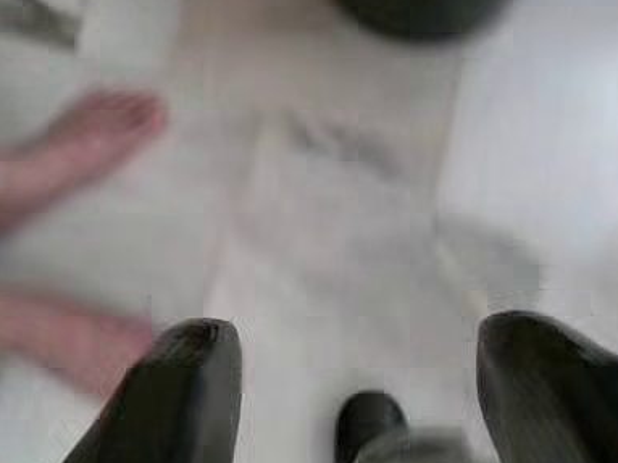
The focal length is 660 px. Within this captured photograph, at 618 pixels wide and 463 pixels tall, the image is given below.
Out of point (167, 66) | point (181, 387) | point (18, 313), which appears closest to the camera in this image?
point (181, 387)

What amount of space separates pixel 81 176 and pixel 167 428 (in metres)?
0.717

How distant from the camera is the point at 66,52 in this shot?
0.827 metres

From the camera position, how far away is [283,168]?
0.727 m

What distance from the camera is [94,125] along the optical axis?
0.750 meters

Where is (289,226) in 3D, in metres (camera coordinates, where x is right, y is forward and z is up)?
(-0.021, 0.702, 0.005)

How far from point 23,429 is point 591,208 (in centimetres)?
64.2

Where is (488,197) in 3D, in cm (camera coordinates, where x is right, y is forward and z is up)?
(18.9, 69.7, 3.5)

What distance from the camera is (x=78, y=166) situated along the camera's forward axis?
0.730 metres

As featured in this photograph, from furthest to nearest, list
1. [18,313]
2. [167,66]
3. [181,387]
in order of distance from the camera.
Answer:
[167,66] → [18,313] → [181,387]

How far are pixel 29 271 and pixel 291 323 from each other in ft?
1.013

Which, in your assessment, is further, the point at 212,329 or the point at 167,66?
the point at 167,66

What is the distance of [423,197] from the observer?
70.2 cm

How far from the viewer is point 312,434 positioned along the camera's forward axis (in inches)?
25.07

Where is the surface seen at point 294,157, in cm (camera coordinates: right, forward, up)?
(-1.6, 73.1, 8.1)

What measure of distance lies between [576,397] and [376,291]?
0.607 metres

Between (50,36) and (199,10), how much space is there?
190 mm

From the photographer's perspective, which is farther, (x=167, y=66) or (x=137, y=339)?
(x=167, y=66)

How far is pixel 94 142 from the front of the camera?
2.414 feet

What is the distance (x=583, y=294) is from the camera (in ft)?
2.177

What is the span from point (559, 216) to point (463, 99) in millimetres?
167

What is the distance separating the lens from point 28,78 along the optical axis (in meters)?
0.828

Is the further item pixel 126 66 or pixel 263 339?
pixel 126 66
